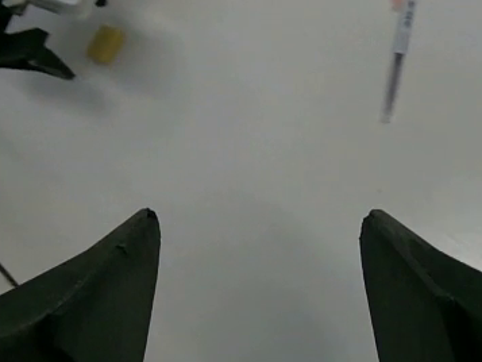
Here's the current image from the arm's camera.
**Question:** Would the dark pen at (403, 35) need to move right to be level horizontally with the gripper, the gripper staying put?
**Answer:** No

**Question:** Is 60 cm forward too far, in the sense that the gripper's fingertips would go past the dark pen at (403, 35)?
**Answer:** Yes

